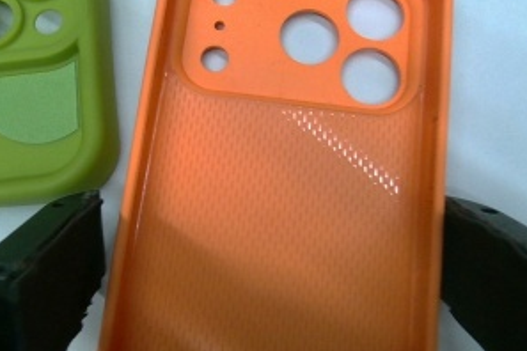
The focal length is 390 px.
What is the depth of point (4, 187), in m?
0.092
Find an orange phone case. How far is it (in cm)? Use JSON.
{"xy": [277, 190], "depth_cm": 8.9}
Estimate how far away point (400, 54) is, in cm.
10.6
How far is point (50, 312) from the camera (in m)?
0.063
